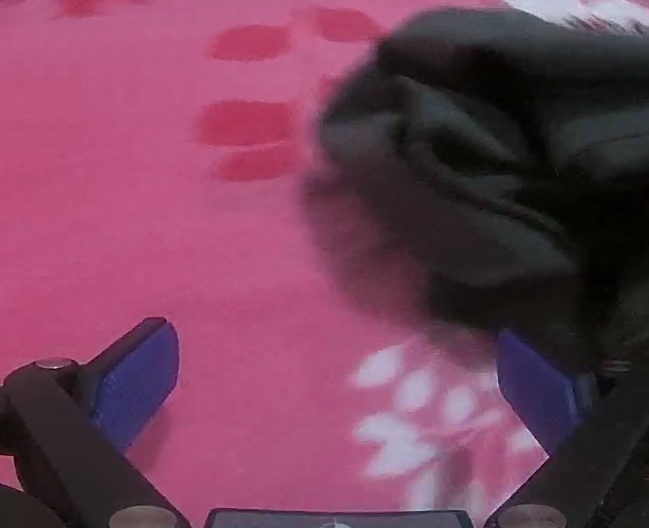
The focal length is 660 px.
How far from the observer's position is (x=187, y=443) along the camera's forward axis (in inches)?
6.50

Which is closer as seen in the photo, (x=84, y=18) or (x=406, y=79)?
(x=406, y=79)

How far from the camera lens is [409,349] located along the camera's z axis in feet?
0.66

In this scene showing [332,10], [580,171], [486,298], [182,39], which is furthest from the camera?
[332,10]

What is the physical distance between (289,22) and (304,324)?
0.805 ft

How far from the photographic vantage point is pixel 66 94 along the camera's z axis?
0.29 m

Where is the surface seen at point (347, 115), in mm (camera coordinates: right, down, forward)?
(7, -45, 190)

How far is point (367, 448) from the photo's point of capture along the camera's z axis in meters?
0.17

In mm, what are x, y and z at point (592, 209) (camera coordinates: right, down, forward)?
(73, -13, 165)

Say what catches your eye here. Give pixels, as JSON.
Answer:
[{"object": "dark garment", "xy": [642, 196]}]

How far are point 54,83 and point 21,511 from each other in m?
0.28

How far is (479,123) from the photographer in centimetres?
16.8

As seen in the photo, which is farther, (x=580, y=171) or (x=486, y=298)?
(x=486, y=298)

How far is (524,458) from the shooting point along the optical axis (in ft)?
0.56

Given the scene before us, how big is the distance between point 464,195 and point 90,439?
11.9 centimetres

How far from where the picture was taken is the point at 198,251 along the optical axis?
0.730 feet

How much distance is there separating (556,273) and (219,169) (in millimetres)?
149

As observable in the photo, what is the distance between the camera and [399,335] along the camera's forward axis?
0.20 metres
